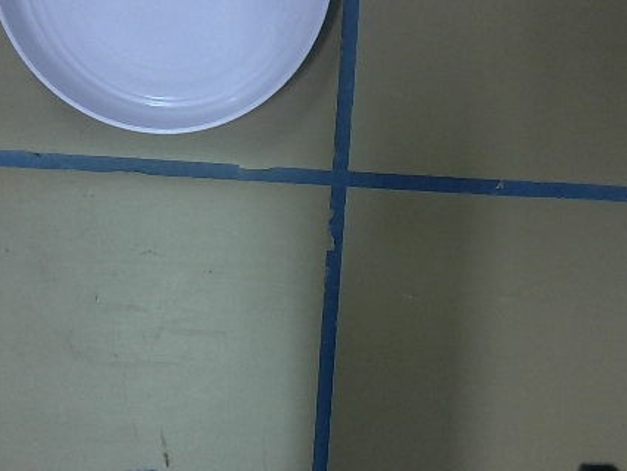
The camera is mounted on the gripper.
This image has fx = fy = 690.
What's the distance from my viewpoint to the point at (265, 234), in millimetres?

Estimated at 448 millimetres.

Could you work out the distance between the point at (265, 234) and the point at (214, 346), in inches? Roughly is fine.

About 3 inches, straight-line.

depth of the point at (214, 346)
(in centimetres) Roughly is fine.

It's about 46 centimetres away.

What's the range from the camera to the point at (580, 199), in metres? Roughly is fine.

Looks like 0.45 metres.

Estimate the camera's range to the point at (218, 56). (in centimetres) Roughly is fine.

42 centimetres from the camera.

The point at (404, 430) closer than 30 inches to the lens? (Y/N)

Y.

